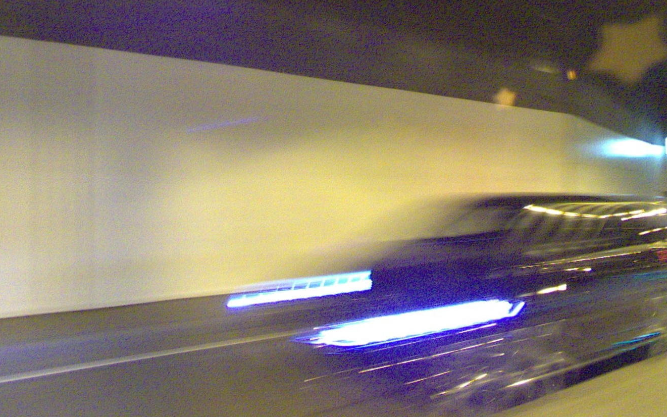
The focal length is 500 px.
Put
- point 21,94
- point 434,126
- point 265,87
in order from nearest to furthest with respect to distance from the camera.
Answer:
point 21,94
point 265,87
point 434,126

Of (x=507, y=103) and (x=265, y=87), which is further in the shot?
(x=507, y=103)

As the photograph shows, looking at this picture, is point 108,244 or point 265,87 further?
point 265,87

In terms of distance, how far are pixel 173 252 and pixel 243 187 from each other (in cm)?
118

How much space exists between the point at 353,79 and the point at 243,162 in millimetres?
2156

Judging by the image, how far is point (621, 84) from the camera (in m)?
14.9

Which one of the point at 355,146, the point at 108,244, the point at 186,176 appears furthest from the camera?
the point at 355,146

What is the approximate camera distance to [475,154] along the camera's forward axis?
886 cm

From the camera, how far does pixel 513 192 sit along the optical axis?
9501 millimetres

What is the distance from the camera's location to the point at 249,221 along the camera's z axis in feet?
20.8

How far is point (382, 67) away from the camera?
7537 mm

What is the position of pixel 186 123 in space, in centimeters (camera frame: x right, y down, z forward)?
(-176, -97, 579)

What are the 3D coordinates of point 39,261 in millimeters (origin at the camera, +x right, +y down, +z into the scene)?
(-3014, 524, 4914)

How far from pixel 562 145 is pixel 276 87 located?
21.9 feet

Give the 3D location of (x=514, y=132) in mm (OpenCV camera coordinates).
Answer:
(3355, -1379, 9495)

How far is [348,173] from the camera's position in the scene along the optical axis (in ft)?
23.7

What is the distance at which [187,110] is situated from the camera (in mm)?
5811

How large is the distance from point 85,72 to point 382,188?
14.4 feet

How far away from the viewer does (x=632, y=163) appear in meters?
16.4

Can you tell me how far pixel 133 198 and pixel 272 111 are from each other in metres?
2.10

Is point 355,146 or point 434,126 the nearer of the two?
point 355,146

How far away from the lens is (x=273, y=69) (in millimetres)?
6515

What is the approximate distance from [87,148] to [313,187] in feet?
9.71
